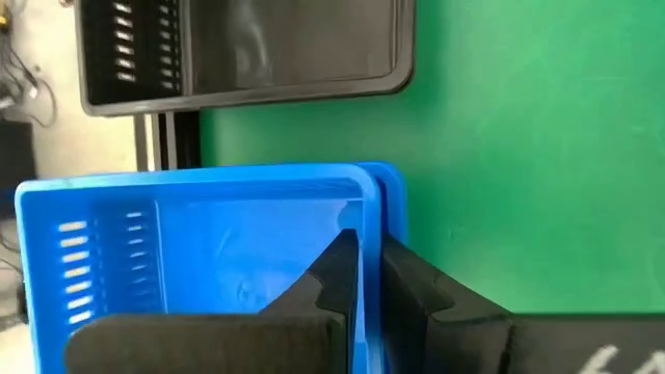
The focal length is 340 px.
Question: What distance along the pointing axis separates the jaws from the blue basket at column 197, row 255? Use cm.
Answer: Something like 7.2 cm.

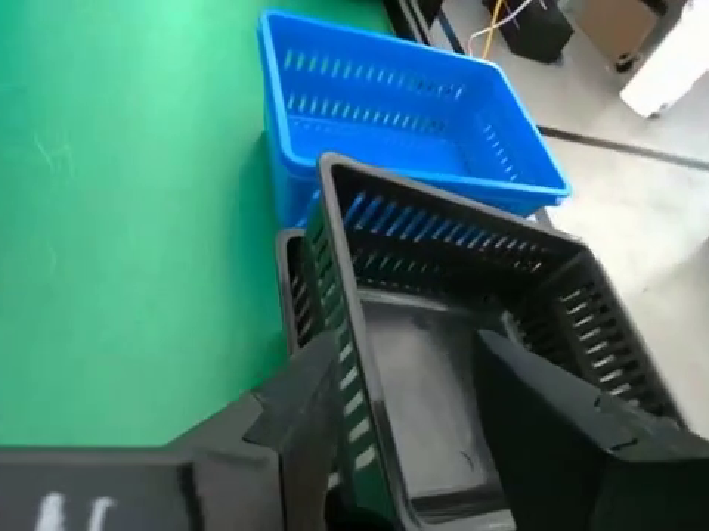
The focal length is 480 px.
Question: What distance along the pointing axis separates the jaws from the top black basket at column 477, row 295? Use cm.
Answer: Something like 12.4 cm.

